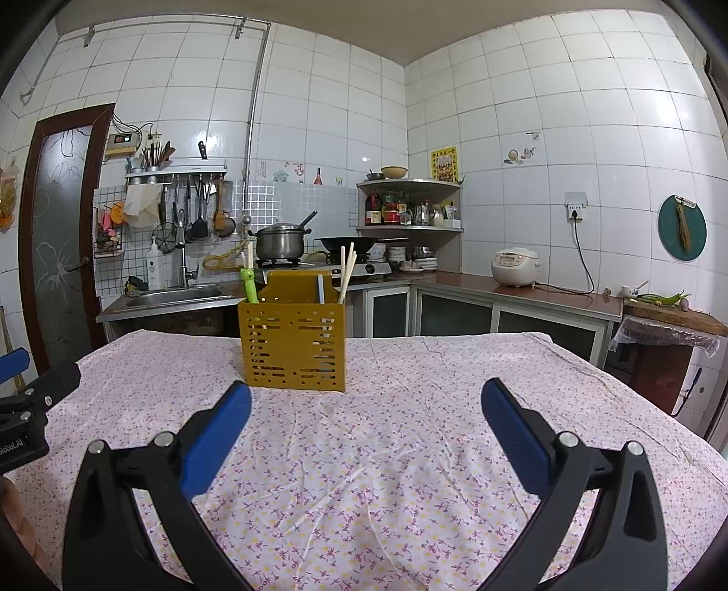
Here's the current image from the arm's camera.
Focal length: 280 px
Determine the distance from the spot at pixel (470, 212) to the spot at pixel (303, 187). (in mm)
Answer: Straight line: 1149 millimeters.
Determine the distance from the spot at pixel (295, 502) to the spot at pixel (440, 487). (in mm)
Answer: Straight line: 130 millimeters.
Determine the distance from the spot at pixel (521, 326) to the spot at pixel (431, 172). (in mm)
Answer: Straight line: 1470 millimeters.
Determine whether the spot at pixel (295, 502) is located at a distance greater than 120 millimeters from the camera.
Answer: yes
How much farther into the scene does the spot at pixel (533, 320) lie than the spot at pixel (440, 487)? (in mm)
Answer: My estimate is 825 millimeters.
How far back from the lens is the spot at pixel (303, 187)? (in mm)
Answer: That's 1686 millimeters.
